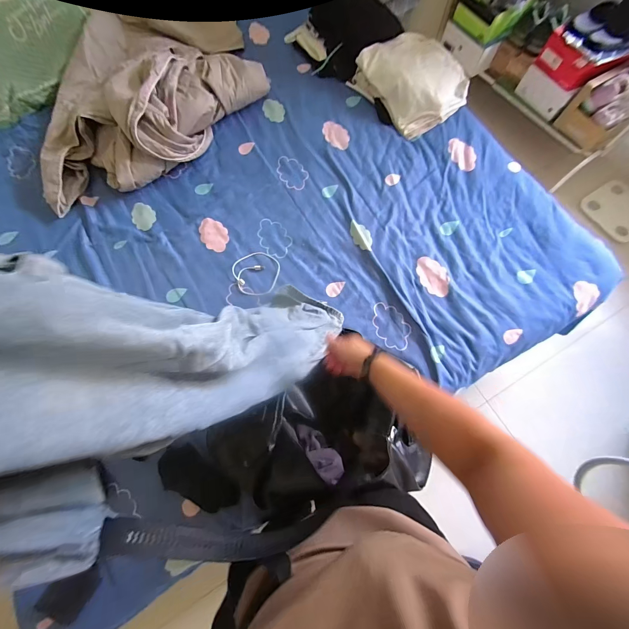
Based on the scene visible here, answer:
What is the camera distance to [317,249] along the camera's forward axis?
940 mm

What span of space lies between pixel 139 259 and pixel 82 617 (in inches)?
35.53

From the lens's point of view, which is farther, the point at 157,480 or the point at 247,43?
the point at 247,43

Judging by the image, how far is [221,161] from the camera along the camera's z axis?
1079 millimetres

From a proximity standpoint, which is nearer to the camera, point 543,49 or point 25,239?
point 25,239

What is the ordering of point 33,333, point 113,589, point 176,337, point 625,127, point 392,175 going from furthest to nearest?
1. point 625,127
2. point 392,175
3. point 113,589
4. point 176,337
5. point 33,333

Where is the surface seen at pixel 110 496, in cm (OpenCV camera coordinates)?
(-49.3, 43.9, 73.5)

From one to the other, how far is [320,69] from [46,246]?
116.3 centimetres

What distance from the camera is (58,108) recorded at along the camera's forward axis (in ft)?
3.723

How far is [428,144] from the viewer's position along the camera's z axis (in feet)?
3.450

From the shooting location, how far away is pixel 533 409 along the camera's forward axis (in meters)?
1.874

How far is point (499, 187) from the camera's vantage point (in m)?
1.000

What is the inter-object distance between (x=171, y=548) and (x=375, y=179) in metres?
1.051

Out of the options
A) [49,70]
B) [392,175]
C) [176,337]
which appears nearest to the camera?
[176,337]

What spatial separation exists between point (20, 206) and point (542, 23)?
233.2 cm

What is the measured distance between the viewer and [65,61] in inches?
47.93

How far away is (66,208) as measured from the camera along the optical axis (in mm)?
1033

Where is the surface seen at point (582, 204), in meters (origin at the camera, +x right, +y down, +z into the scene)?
(1.493, -0.612, 1.692)

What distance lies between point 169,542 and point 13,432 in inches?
10.13

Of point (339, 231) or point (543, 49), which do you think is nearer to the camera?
point (339, 231)

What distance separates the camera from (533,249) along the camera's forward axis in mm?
931

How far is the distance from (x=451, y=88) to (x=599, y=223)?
4.035ft

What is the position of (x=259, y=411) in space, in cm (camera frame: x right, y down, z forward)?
(-12.5, 22.2, 69.4)
